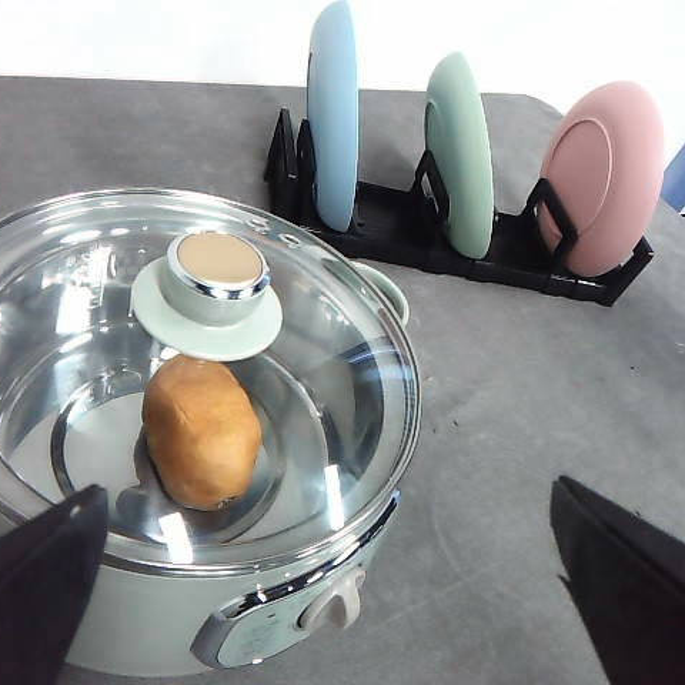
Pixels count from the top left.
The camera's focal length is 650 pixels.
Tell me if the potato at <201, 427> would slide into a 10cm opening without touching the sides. yes
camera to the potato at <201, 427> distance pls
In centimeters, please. I'd estimate 34.0cm.
